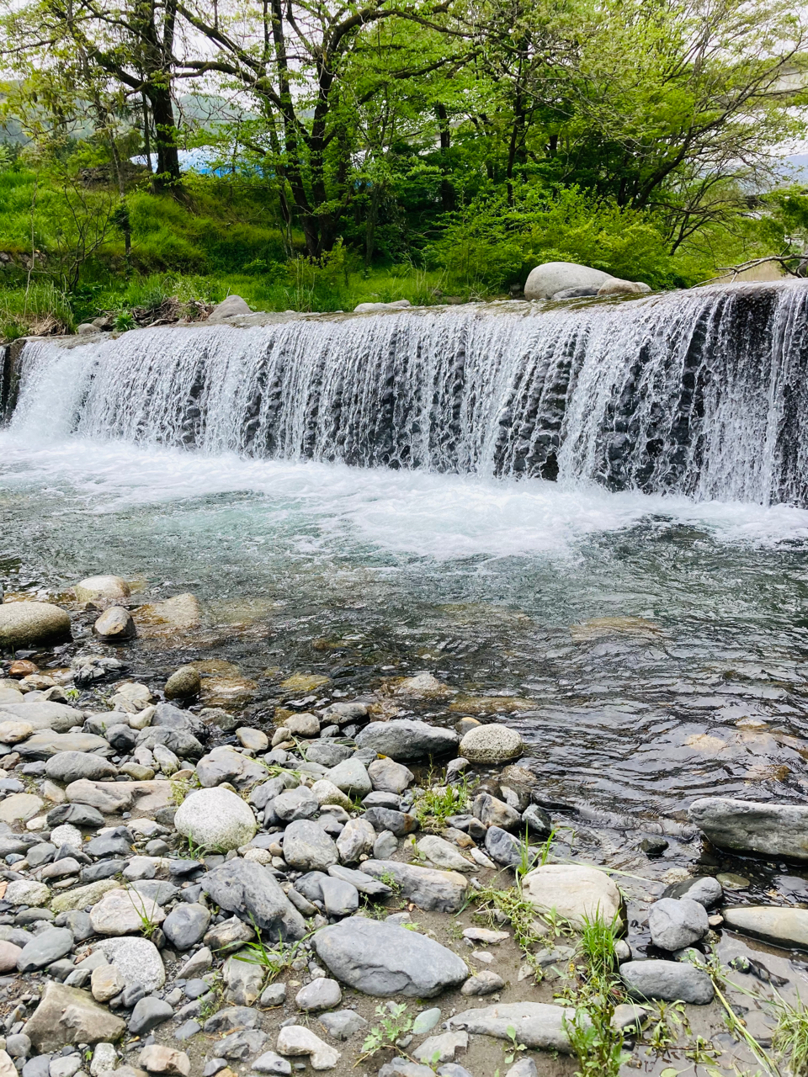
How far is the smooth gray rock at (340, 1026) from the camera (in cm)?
166.4
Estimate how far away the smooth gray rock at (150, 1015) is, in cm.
164.1
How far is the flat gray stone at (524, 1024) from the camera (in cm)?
164.6
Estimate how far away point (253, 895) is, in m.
1.998
